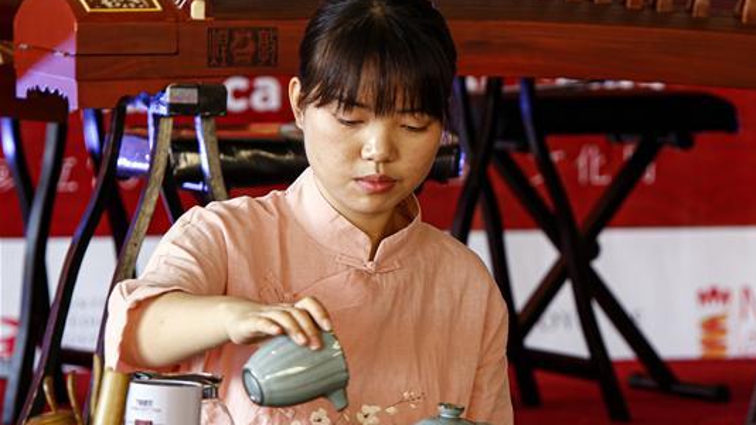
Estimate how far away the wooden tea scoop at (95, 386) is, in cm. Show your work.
Endpoints: (97, 352), (92, 420)
Actual size ≈ 6.6 cm
Apparent size = sqrt((97 - 92)^2 + (420 - 352)^2) = 68 px
Focal length ≈ 3070 px
Depth = focal length * actual size / apparent size = 3070 * 6.6 / 68 = 298.0 cm
